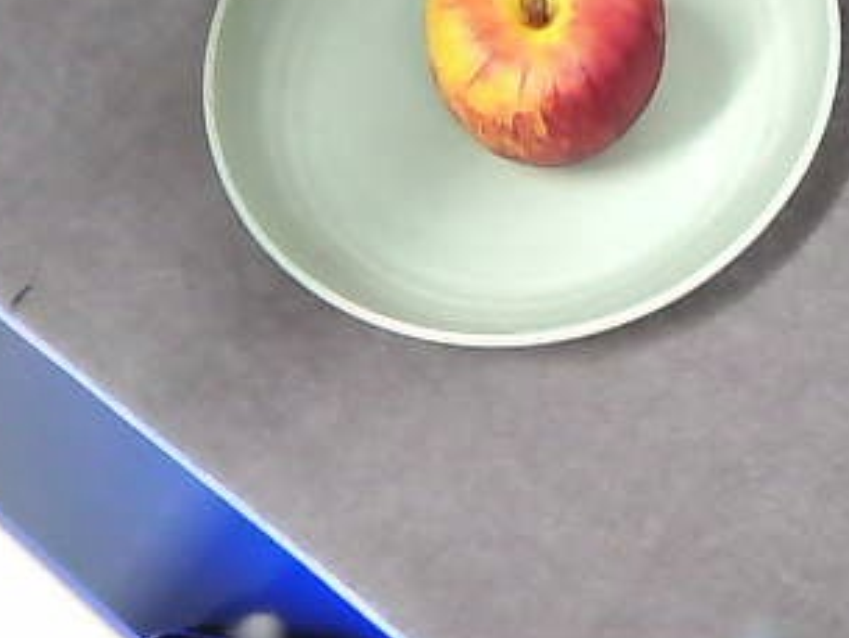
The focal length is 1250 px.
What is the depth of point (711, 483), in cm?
36.9
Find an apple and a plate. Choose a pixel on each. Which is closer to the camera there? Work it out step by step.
Apple: at (546, 29), depth ≈ 34.9 cm
Plate: at (329, 121), depth ≈ 42.3 cm
Depths: 34.9 < 42.3
Closer: apple
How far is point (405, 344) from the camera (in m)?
0.396
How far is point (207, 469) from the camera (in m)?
0.390
